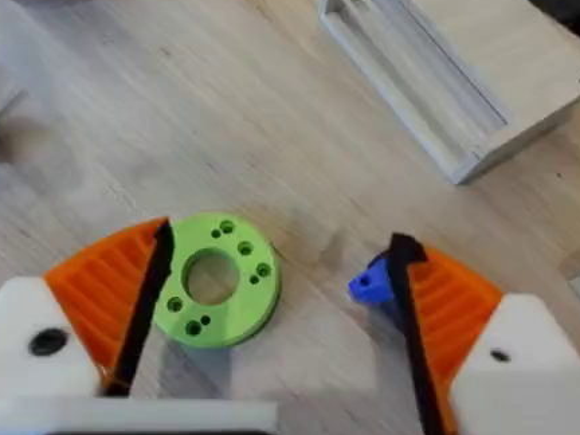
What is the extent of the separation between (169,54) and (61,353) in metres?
0.303

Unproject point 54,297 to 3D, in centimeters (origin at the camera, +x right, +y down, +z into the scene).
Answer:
(-7.9, 2.7, 16.1)

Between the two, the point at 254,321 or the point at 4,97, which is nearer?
the point at 254,321

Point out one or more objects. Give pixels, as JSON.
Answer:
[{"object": "bright green ring-shaped disc", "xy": [215, 281]}]

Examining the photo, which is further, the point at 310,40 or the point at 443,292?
the point at 310,40

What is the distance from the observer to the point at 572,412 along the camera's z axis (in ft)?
0.439

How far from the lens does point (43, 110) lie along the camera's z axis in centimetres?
36.5

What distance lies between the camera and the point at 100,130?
363 millimetres

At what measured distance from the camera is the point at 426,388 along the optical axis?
0.512 ft

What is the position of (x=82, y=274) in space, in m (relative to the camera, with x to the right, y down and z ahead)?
(-0.073, 0.020, 0.169)

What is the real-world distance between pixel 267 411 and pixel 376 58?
13.20 inches

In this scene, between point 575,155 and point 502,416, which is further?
point 575,155

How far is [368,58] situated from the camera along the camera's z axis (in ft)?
1.288

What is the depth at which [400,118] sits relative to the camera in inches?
15.20

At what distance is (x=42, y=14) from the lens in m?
0.394

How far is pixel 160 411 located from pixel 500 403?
8.9cm

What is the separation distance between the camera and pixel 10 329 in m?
0.147

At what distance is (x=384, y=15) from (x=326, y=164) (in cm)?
12.9
